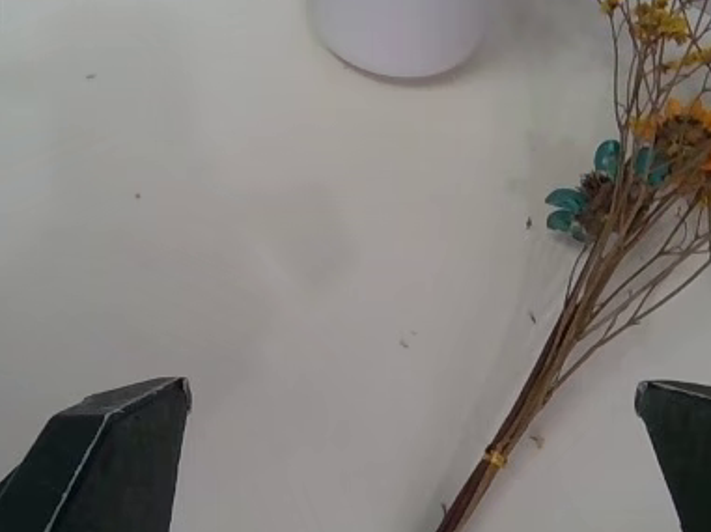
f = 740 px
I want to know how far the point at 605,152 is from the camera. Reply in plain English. The point at 605,152 sits about 29.7 centimetres away.
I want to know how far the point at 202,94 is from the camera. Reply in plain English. The point at 202,94 sits about 33.4 centimetres away.
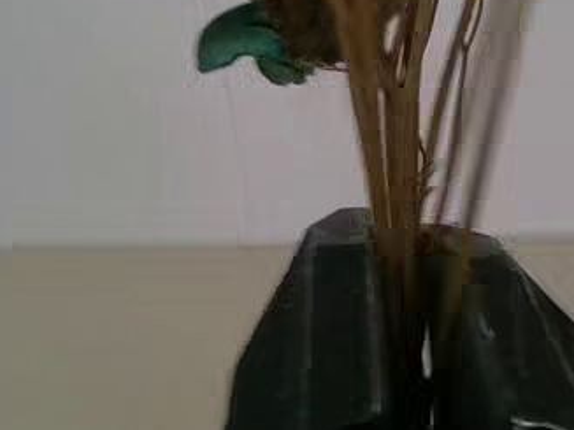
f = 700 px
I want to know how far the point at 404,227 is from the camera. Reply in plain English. The point at 404,227 sits about 7.7 centimetres away.
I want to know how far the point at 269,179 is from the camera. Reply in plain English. The point at 269,179 sits about 66.9 centimetres away.
